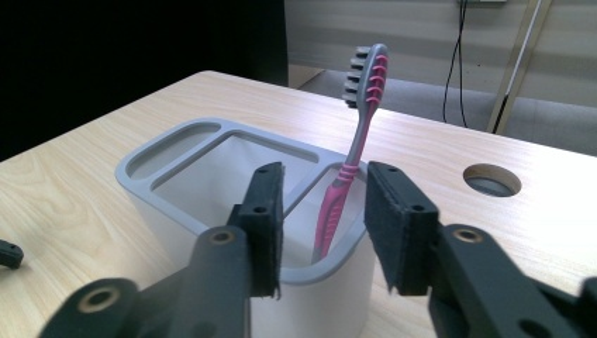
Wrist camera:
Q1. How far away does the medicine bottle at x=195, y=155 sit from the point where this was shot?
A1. not found

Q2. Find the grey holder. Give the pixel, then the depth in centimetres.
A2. x=165, y=211, 14.7cm

